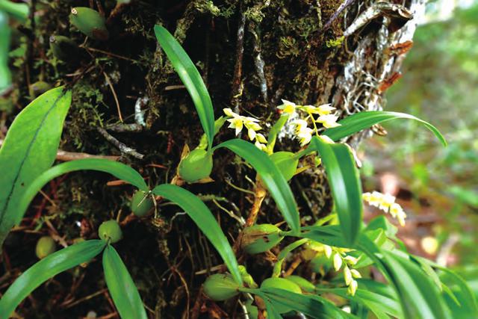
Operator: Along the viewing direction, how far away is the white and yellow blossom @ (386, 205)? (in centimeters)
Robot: 33.9 centimeters
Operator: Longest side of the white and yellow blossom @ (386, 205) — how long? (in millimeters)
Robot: 32 millimeters
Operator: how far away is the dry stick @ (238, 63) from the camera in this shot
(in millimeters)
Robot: 320 millimeters
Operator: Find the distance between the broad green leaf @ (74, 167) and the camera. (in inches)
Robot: 10.5 inches
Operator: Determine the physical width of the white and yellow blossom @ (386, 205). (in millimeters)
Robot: 11 millimeters
